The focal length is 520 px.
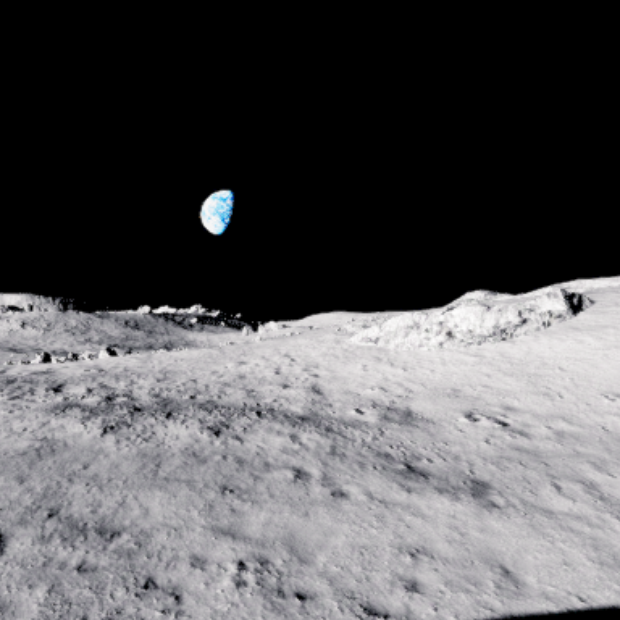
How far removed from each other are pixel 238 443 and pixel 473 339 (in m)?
18.0

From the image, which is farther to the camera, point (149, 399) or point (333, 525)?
point (149, 399)

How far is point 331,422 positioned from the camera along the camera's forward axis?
63.7ft

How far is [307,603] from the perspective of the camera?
8.79 metres

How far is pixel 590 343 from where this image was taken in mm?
26323

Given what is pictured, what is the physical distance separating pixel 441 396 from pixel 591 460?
8071 millimetres

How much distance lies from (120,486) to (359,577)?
22.7ft

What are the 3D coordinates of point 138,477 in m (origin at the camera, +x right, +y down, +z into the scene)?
(-4.51, 4.51, 14.08)

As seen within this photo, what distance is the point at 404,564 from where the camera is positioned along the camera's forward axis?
32.5 ft

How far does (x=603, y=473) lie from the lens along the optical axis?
45.2 ft

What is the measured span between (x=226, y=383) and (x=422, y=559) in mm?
19484

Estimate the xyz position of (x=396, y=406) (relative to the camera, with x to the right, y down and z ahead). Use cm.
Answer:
(369, 411, 2128)

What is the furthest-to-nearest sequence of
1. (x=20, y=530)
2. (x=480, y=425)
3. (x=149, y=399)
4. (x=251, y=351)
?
(x=251, y=351)
(x=149, y=399)
(x=480, y=425)
(x=20, y=530)

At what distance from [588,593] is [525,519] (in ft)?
9.12

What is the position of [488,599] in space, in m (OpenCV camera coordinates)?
(3.24, 5.29, 8.75)

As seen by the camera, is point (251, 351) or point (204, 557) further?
point (251, 351)

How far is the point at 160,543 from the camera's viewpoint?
35.1 feet

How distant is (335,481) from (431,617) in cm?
570

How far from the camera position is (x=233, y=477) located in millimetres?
14207

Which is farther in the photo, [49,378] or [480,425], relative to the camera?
[49,378]

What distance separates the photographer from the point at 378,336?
115ft

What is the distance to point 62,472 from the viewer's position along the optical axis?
47.2ft

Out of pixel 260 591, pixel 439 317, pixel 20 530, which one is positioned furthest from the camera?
pixel 439 317
